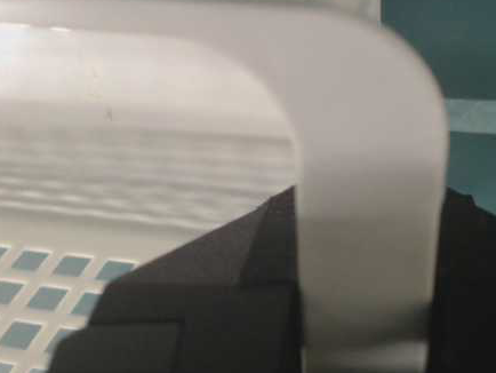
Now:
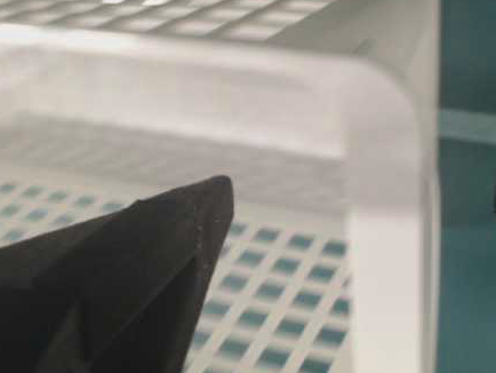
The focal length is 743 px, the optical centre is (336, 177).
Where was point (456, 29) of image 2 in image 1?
[409, 0]
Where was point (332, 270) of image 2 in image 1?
hidden
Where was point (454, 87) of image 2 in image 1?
hidden
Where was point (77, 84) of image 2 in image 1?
out of view
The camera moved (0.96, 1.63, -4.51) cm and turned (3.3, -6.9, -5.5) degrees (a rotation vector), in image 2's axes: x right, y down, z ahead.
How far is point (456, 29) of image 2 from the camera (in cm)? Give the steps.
Same point in image 1: (409, 0)
Lens distortion: small
Corrected for the turn = (409, 0) rotated by (-3.3, 6.9, 5.5) degrees = (514, 54)
Shift in x = 514 − 456 = 58 px
Pixels from centre = 514 − 336 = 178 px
Depth = (focal length × move right − pixels from centre × move ahead) / shift = (743 × 0.96 − 178 × (-4.51)) / 58 = (713.28 − (-802.78)) / 58 = 1516.06 / 58 = 26.1 cm
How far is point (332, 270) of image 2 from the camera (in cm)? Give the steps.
Same point in image 1: hidden, so can't triangulate
Depth ≈ 30.7 cm
